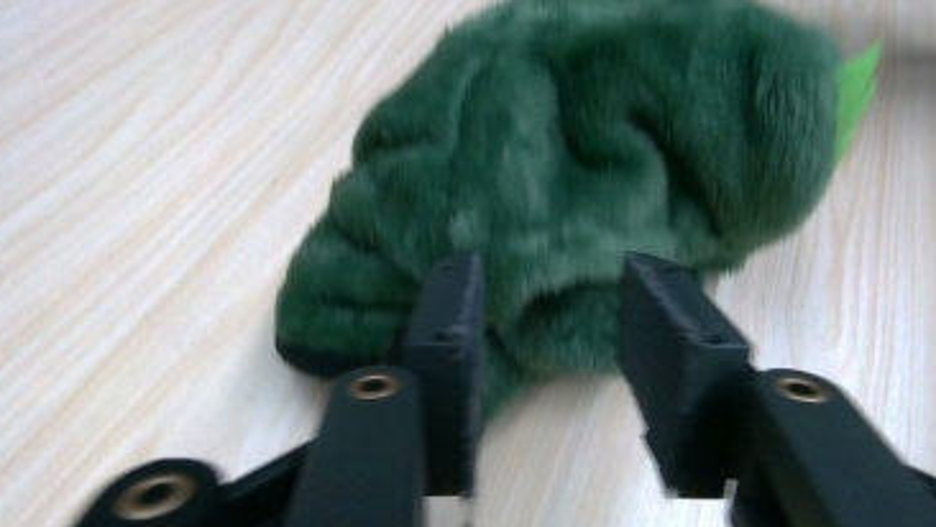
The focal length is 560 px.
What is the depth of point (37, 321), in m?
0.18
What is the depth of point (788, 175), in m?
0.13
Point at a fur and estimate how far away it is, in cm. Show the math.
Pixel: (576, 175)
Edge pixels: (307, 372), (774, 10)
Apparent size = sqrt((774 - 307)^2 + (372 - 10)^2) = 591 px
Actual size: about 16.0 cm
Distance from the camera = focal length * actual size / apparent size = 560 * 16.0 / 591 = 15.2 cm
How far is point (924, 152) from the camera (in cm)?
26.0
